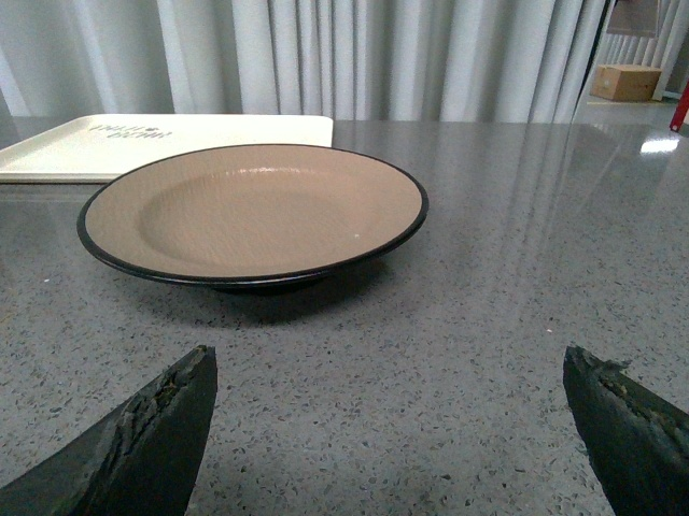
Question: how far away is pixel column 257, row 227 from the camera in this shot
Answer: ~12.5 inches.

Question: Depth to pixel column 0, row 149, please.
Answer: ~21.5 inches.

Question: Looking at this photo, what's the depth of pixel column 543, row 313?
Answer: ~10.3 inches.

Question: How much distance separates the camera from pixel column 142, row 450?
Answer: ~2.8 inches.

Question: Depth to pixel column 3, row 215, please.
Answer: ~14.7 inches.

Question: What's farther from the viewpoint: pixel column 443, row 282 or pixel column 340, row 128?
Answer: Pixel column 340, row 128.

